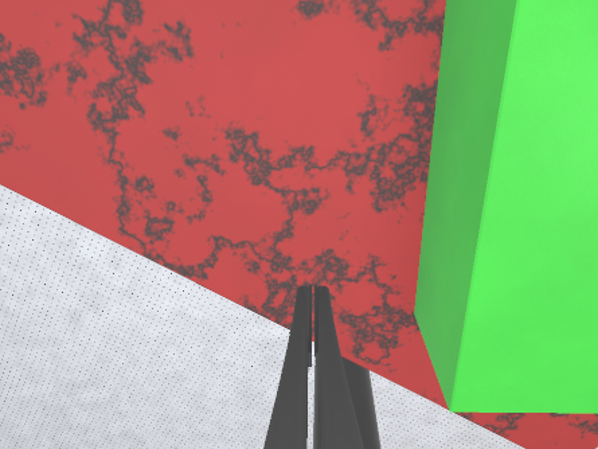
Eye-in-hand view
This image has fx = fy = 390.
distance from the box near x=544, y=190 to the surface at x=293, y=249 is roughly 148 millimeters
The depth of the box near x=544, y=190 is 144 millimeters.
The distance between the camera and the surface at x=293, y=249 comes out to 252 millimeters.
In this image, the surface at x=242, y=317 is behind the surface at x=535, y=260 by roughly 1162 millimeters.
Measured from the camera, the closer of the surface at x=331, y=0 and the surface at x=167, y=430 is the surface at x=331, y=0.
